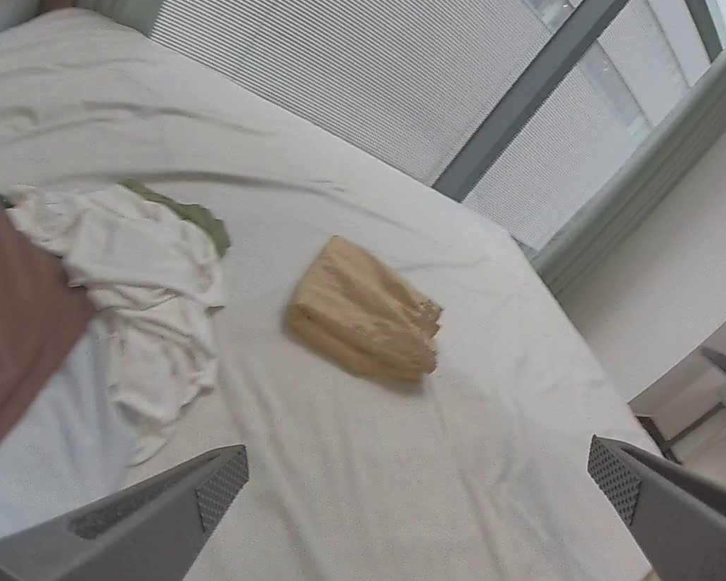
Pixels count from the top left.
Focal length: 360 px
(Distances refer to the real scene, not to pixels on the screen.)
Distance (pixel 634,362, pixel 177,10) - 2.61 m
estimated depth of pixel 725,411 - 1.49 m
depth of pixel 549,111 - 1.33 m
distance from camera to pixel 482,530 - 0.41 m
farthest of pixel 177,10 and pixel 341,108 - Pixel 341,108
